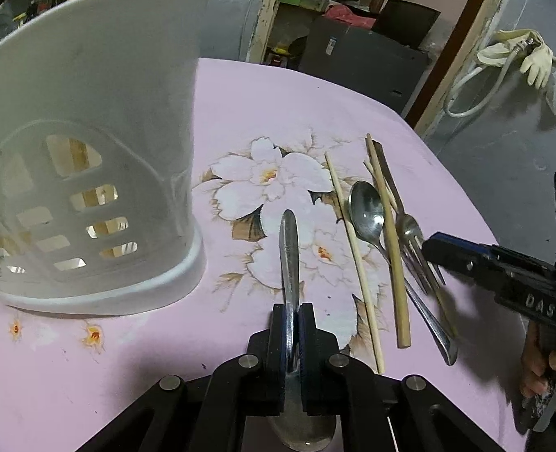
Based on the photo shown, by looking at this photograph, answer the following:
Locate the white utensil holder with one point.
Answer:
[81,155]

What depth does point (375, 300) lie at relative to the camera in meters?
0.145

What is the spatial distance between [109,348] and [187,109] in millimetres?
112

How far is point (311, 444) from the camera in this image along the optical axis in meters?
0.066

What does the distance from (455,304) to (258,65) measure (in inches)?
16.34

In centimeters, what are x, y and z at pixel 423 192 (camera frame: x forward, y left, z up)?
(23.9, -15.6, 4.0)

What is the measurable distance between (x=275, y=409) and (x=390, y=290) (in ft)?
0.396

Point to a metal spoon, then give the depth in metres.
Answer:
(289, 254), 0.144 metres

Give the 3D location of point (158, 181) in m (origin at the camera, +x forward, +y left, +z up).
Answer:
(0.070, 0.036, 0.014)

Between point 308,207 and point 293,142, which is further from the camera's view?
point 293,142

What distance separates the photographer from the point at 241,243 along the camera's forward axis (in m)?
0.147

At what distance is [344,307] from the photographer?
13.4cm

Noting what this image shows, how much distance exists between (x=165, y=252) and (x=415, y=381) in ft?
0.341

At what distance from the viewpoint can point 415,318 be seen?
0.143m

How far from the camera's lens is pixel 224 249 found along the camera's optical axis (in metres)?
0.143

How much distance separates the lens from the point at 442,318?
148 millimetres

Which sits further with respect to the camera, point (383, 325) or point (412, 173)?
point (412, 173)

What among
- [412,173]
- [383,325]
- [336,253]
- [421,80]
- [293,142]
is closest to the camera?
[383,325]

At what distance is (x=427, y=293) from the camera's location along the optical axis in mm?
159
